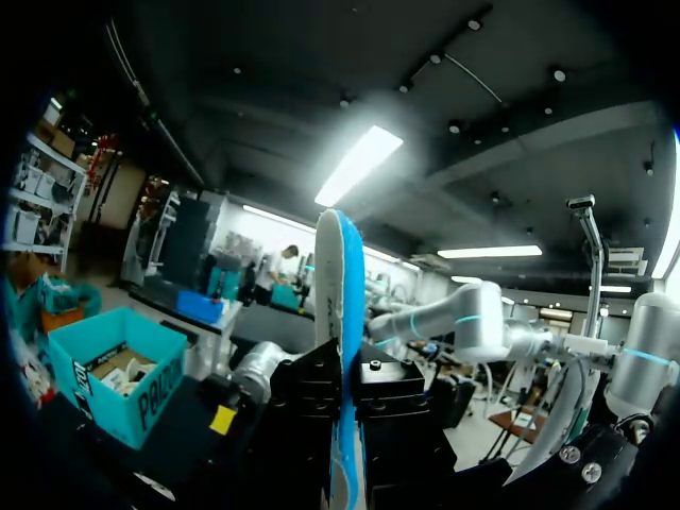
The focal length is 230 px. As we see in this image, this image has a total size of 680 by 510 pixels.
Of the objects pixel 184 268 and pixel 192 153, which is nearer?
pixel 184 268

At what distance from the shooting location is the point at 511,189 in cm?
220.6

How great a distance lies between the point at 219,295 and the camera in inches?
70.81

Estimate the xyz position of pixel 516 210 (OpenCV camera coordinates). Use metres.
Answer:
(2.507, -0.735, 2.540)

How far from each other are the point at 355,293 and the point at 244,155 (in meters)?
4.133

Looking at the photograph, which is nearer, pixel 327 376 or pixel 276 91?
pixel 327 376

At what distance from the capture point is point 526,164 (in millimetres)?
1694

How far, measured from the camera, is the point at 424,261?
15.753ft

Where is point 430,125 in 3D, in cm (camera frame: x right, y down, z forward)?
(86.6, -137.7, 187.6)

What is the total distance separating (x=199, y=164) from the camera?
3493 mm

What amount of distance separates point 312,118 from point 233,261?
1.838m

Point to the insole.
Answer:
(342, 320)

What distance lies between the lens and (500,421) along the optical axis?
0.651m

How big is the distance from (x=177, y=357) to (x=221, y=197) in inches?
190.35

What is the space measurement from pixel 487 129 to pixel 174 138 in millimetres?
4510

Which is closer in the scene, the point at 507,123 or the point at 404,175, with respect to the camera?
the point at 507,123

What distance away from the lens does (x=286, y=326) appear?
1903 millimetres

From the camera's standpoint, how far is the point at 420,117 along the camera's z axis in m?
1.821
